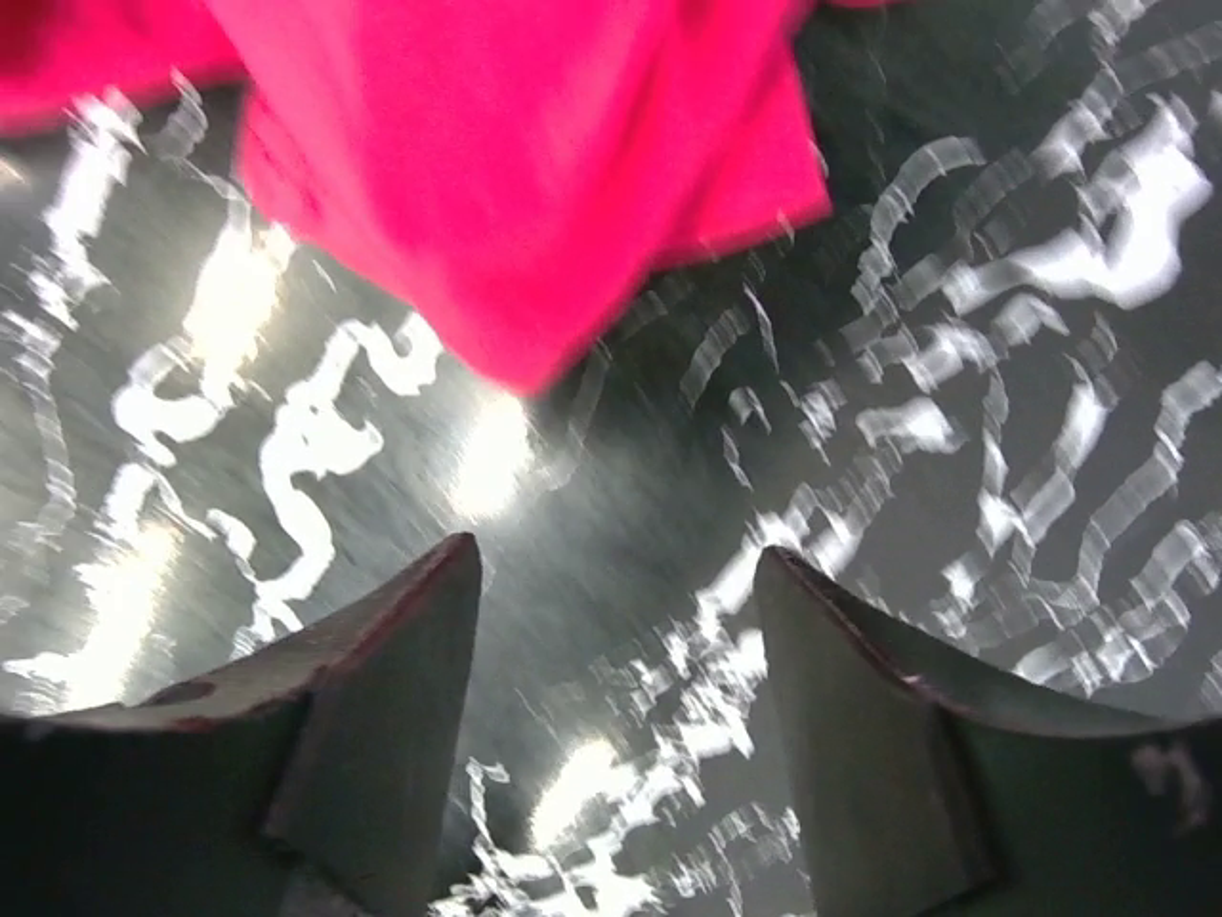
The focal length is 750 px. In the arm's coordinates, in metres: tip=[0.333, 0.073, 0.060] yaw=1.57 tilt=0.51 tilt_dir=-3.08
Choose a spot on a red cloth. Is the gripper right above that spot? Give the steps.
Red cloth: at (499, 157)
Where the gripper would land: (619, 472)
Error right in the image ≈ -0.018 m
Error up in the image ≈ 0.075 m
Image right, in the arm's axes = (cos(yaw), sin(yaw)) = (cos(1.57), sin(1.57)) = (0.001, 1.000)
Image up, in the arm's axes = (-sin(yaw), cos(yaw)) = (-1.000, 0.001)
Move = error right × image right + error up × image up = -0.018 × (0.001, 1.000) + 0.075 × (-1.000, 0.001) = (-0.075, -0.018) m
New position = tip + move = (0.333, 0.073) + (-0.075, -0.018) = (0.258, 0.055) m
Distance to move = √((-0.075)² + (-0.018)²) = 0.077 m
Lined up (within 0.02 m)? 0.077 ≥ 0.02, so no
